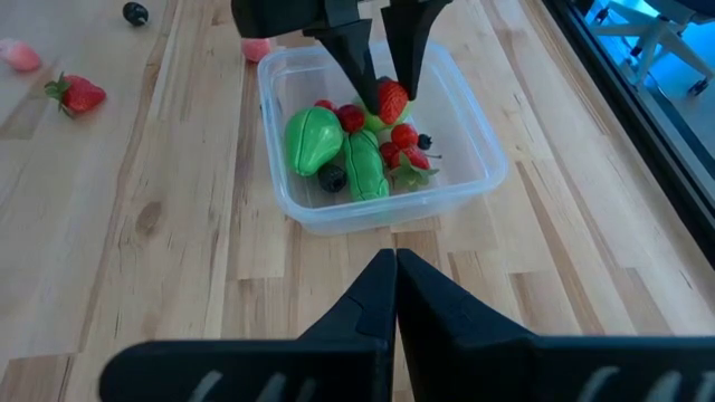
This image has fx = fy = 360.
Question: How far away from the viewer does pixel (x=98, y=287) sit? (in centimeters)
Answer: 26.4 centimetres

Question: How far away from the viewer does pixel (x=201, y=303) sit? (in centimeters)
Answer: 26.5 centimetres

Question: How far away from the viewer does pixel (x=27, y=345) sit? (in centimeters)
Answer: 24.1 centimetres

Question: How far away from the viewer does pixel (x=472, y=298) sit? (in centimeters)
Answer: 7.3 centimetres

